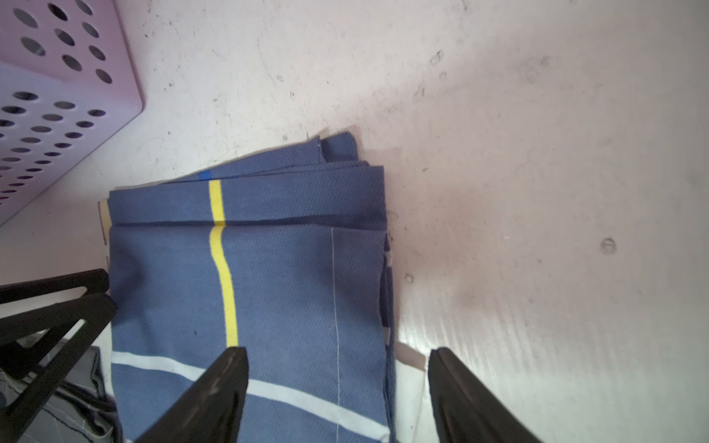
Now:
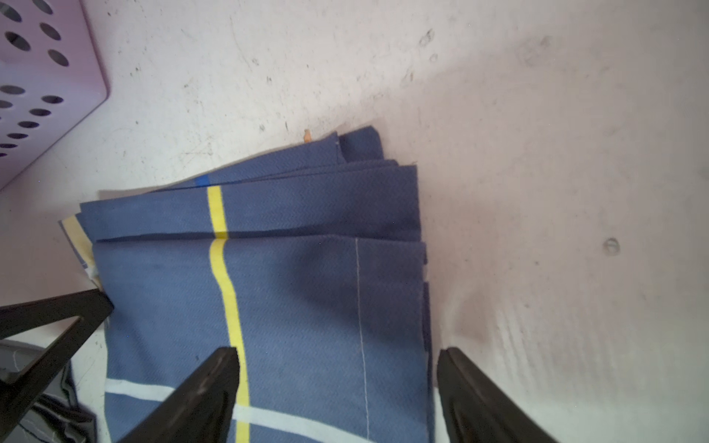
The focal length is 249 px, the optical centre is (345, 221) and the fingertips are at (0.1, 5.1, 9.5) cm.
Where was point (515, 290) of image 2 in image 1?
[520, 286]
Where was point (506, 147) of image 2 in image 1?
[510, 155]
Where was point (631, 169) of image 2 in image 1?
[625, 175]
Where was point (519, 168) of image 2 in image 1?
[522, 174]
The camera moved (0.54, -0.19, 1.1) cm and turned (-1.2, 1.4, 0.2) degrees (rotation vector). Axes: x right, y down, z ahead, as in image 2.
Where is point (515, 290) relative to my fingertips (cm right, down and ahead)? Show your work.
Match in image 1: (520, 286)
Lens distortion: small
With the camera's turn undone = (520, 286) rotated by (1.2, -1.4, -0.2) degrees = (510, 279)
Disparity in y = 279 - 290 = -11 px
Pixels from centre = 279 - 221 = 58 px
Depth = (focal length * move down - pixels from centre * move ahead) / disparity = (249 * (-0.19) - 58 * 1.1) / (-11) = (-47.31 - 63.8) / (-11) = -111.11 / (-11) = 10.1 cm
Right of the camera ≈ 7.0 cm
Down from the camera ≈ 2.6 cm
From the fingertips = (right, down, depth) - fingertips = (7.0, 2.6, 10.1) - (0.1, 5.1, 9.5) = (6.9, -2.5, 0.6) cm
Between the fingers? no
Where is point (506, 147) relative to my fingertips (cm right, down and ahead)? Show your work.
Match in image 1: (510, 155)
Lens distortion: small
With the camera's turn undone = (510, 155) rotated by (1.2, -1.4, -0.2) degrees = (502, 150)
Disparity in x = 502 - 506 = -4 px, too small to triangulate
Depth ≈ 9.8 cm
Right of the camera ≈ 6.4 cm
Down from the camera ≈ -2.7 cm
From the fingertips = (right, down, depth) - fingertips = (6.4, -2.7, 9.8) - (0.1, 5.1, 9.5) = (6.3, -7.8, 0.3) cm
Between the fingers? no
